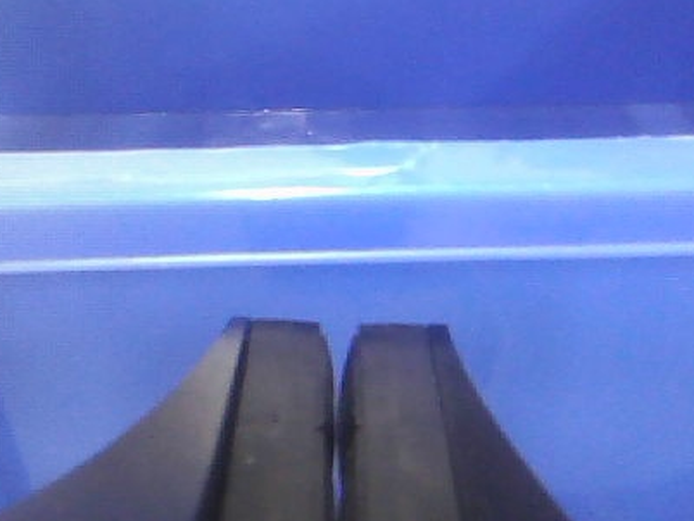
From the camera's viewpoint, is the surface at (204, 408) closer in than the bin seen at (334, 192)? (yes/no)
Yes.
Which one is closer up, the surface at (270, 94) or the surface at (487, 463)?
The surface at (487, 463).
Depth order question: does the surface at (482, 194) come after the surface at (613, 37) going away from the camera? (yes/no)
No.
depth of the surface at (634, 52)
Roughly 0.483m.
